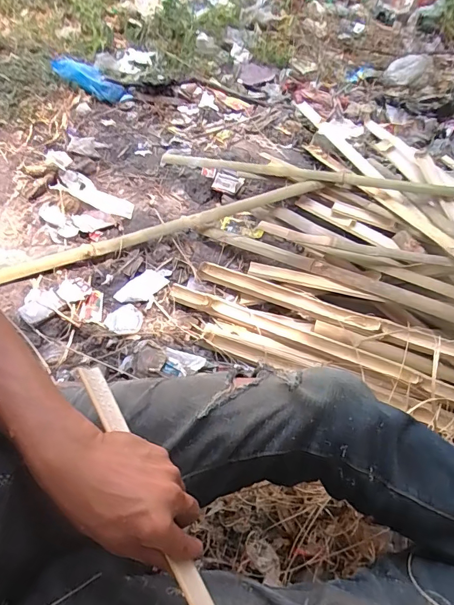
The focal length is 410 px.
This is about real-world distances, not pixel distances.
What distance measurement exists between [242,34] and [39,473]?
5.028 feet

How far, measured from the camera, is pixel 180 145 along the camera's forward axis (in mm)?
1166

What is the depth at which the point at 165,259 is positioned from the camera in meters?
0.942

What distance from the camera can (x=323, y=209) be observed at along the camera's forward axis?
98.8cm

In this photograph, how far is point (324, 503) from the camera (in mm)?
592

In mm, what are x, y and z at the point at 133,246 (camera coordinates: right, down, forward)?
(-208, -124, 945)

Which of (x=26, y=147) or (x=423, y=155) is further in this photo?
(x=26, y=147)

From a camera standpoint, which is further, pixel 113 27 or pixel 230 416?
pixel 113 27

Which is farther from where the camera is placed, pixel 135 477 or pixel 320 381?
pixel 320 381

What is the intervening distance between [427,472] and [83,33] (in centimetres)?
158.3

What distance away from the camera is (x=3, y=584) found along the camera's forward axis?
1.081 feet

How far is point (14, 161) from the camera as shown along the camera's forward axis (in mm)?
1082

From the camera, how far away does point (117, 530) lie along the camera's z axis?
31.3cm

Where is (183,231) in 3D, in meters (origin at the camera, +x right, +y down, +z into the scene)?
(-0.099, -0.164, 0.974)

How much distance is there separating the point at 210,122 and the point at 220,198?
1.085ft

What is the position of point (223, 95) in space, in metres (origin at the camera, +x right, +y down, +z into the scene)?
(-0.008, -0.636, 1.301)

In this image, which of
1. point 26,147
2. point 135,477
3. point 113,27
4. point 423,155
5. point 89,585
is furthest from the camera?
point 113,27

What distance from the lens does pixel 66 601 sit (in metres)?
0.354

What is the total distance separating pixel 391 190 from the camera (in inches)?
37.65

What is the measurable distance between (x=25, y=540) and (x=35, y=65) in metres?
1.352

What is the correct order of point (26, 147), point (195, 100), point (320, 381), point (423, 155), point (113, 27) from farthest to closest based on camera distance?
1. point (113, 27)
2. point (195, 100)
3. point (26, 147)
4. point (423, 155)
5. point (320, 381)

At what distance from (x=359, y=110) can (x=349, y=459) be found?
1.213 metres

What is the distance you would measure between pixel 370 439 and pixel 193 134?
102.1 cm
